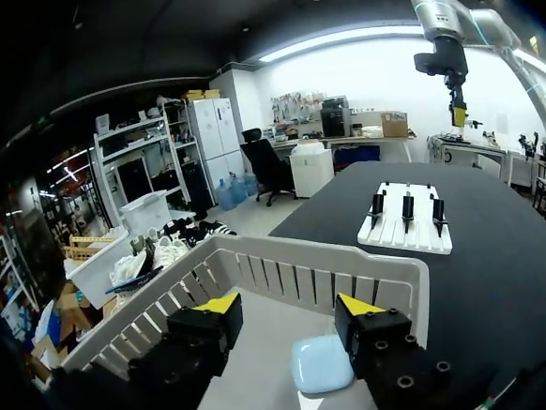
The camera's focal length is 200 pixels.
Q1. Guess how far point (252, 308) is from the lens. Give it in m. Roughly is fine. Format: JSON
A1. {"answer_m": 0.2}

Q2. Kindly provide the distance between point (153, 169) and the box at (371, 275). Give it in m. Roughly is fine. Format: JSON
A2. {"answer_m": 3.5}

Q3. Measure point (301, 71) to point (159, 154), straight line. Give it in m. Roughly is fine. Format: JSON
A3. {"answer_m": 2.9}

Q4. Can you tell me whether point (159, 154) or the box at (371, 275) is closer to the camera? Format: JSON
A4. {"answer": "box at (371, 275)"}

